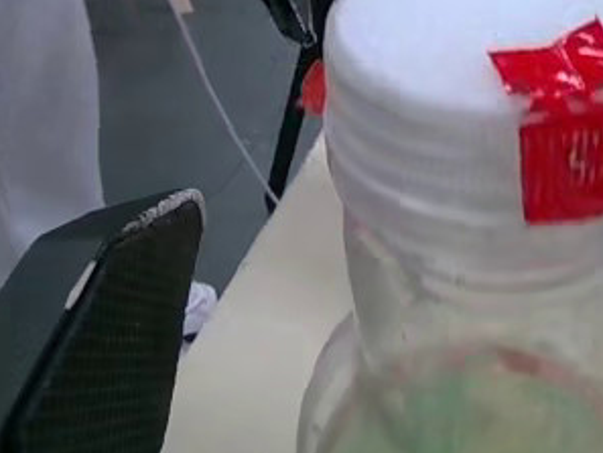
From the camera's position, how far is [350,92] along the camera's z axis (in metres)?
0.071

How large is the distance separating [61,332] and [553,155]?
0.142ft

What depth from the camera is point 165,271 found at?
9.1 cm

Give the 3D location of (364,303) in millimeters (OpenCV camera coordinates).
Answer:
(8, 9, 100)

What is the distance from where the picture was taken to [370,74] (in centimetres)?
6.9

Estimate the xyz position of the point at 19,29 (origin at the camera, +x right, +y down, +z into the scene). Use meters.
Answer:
(-0.305, -0.216, 0.888)

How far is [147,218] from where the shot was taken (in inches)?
3.46

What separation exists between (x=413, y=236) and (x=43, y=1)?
35.48 inches

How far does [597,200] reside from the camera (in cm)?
7.0

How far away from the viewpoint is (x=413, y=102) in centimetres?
6.6

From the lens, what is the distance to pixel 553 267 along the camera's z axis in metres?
0.076

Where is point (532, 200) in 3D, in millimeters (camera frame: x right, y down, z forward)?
(20, -2, 68)

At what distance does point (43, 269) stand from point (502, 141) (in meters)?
0.043

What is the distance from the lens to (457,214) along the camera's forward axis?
0.232 feet

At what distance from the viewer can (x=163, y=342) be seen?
0.089m

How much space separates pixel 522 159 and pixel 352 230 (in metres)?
0.024

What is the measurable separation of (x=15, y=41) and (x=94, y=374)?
899 mm
